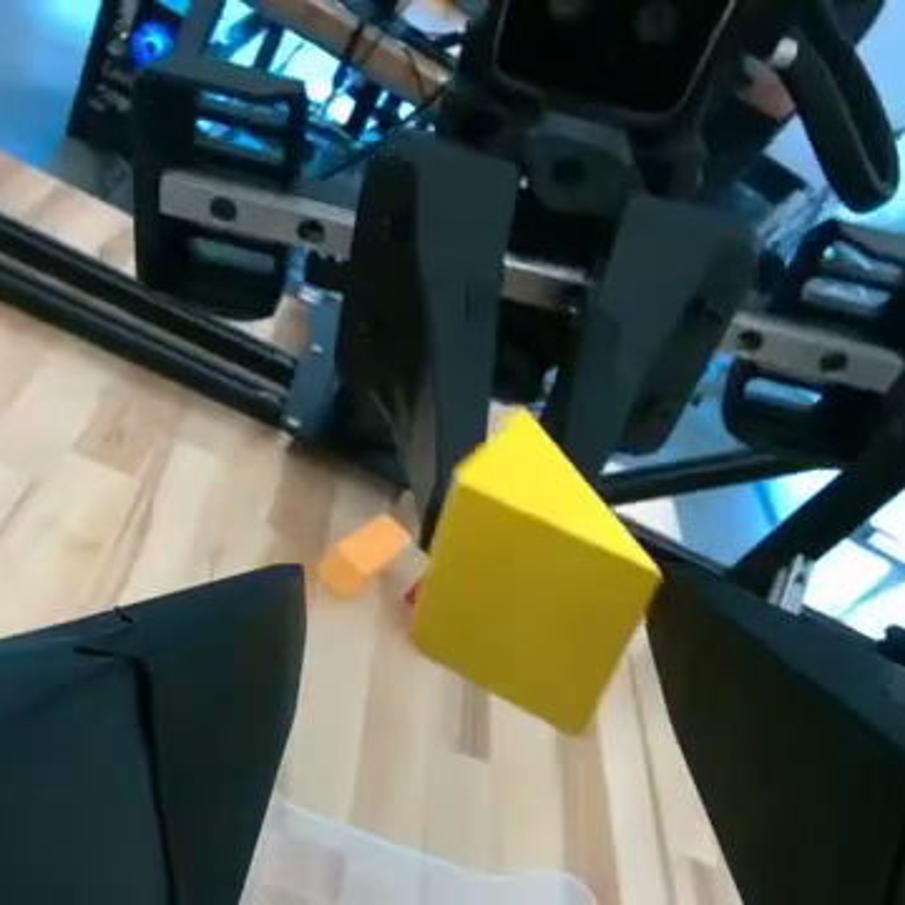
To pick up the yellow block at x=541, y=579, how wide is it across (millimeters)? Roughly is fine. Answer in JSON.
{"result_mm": 29}
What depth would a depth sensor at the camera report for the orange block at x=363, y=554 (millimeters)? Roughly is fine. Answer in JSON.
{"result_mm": 531}
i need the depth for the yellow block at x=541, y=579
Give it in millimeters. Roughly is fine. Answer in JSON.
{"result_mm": 108}
